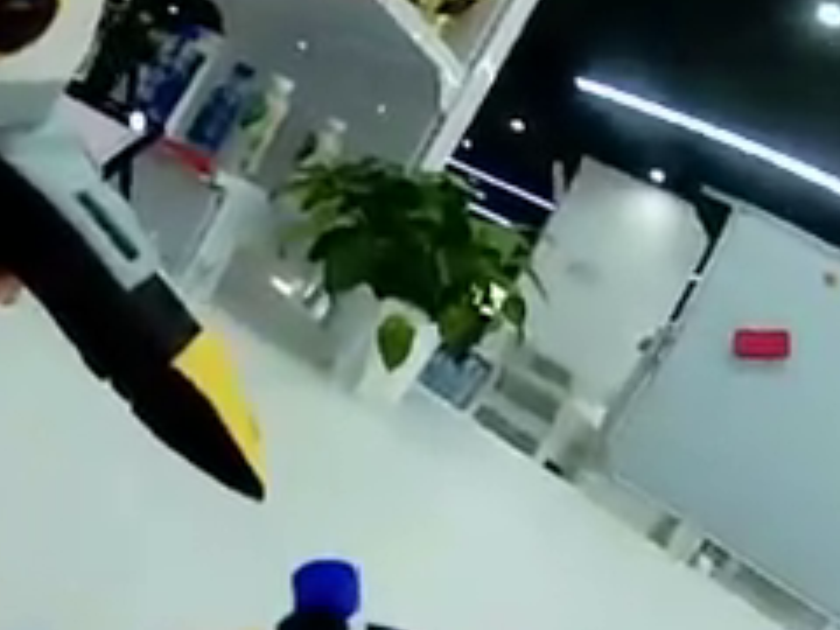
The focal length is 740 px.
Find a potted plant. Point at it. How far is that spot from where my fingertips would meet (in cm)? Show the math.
Where the fingertips would meet: pixel (402, 599), depth ≈ 12.8 cm
Potted plant: pixel (421, 278), depth ≈ 92.1 cm
Forward = object depth − fingertip depth = 92.1 − 12.8 = 79.3 cm
Right of the fingertips ≈ 9.0 cm
Down from the fingertips ≈ -8.0 cm
Total distance = √(forward² + right² + down²) = √(79.3² + 9.0² + (-8.0)²) = 80.2 cm
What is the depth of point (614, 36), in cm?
405.2
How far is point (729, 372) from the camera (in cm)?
123.7
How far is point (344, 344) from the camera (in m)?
0.972
